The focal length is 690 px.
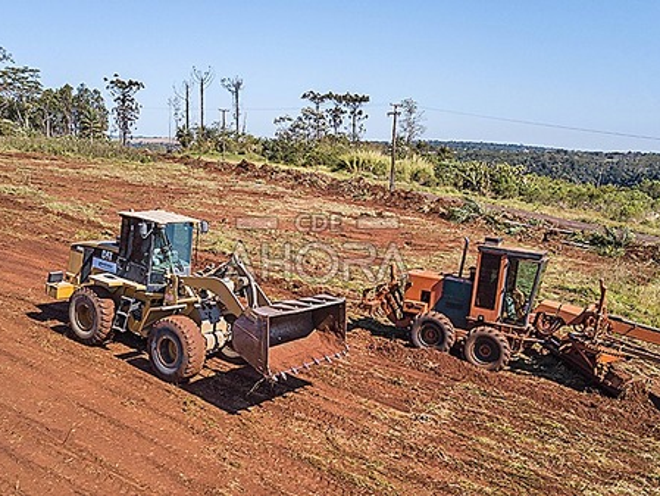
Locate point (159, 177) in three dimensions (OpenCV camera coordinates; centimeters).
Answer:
(-885, -366, 3577)

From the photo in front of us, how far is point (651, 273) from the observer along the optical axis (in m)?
21.5

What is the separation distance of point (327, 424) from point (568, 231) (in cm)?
2216

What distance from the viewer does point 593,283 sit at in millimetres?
18725

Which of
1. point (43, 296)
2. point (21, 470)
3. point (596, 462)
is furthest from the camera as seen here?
point (43, 296)

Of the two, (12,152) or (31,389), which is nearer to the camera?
(31,389)

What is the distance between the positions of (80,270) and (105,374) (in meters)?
2.29

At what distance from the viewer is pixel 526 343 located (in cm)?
1123

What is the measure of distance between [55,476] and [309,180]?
3139 cm

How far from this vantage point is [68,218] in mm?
21309

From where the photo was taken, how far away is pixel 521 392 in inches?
398

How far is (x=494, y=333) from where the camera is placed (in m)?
10.9

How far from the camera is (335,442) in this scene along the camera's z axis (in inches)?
312

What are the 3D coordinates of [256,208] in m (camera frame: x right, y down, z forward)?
(-2.94, -1.59, 27.62)

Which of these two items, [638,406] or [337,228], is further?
[337,228]

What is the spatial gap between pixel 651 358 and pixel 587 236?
17652 mm

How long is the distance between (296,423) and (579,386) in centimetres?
482

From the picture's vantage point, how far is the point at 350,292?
622 inches

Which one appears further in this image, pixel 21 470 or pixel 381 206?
pixel 381 206

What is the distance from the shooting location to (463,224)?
92.7ft

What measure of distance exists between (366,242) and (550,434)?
14.4 meters

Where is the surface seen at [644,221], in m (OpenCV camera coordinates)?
(16.57, -1.40, 36.84)

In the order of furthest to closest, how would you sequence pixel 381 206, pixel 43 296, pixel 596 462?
pixel 381 206 → pixel 43 296 → pixel 596 462
